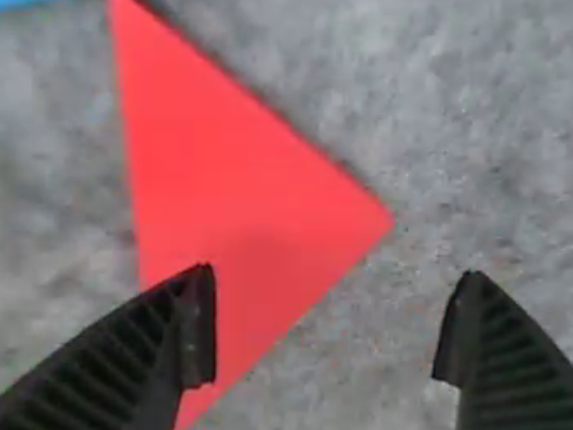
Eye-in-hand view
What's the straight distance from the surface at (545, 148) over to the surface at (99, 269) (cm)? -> 10.1 cm.
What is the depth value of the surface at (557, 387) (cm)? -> 10.1 cm.
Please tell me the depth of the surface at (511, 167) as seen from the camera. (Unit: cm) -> 17.4 cm.
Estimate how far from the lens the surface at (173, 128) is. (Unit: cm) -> 14.1 cm.
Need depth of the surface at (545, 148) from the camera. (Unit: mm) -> 174 mm.
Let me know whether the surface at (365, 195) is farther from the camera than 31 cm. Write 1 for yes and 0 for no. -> 0
